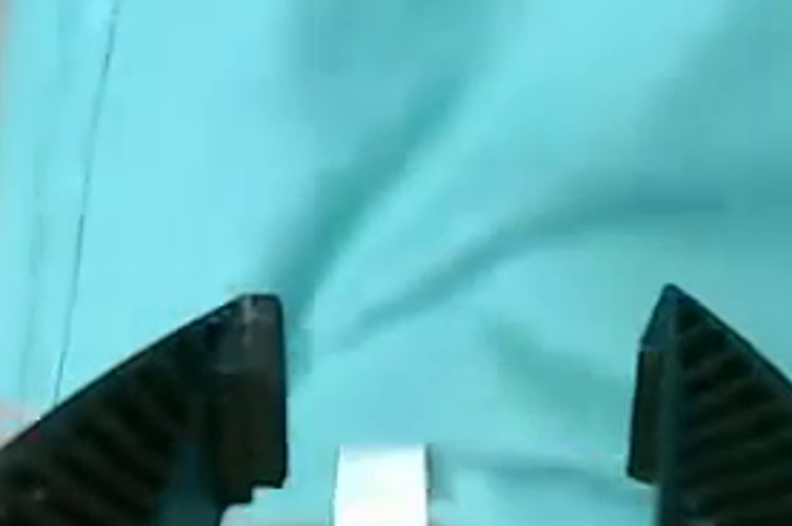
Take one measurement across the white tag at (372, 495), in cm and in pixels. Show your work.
Real size ≈ 1.4 cm
Endpoints: (335, 495), (427, 495)
Size in the image = 427 - 335 = 92 px
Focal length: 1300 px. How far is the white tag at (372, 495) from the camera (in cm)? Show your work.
Depth = focal length · real size / size in the image = 1300 · 1.4 / 92 = 19.8 cm
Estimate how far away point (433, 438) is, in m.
0.20
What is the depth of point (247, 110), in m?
0.19
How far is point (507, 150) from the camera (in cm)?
19.0
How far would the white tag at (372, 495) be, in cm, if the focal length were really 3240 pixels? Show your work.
Depth = focal length · real size / size in the image = 3240 · 1.4 / 92 = 49.3 cm
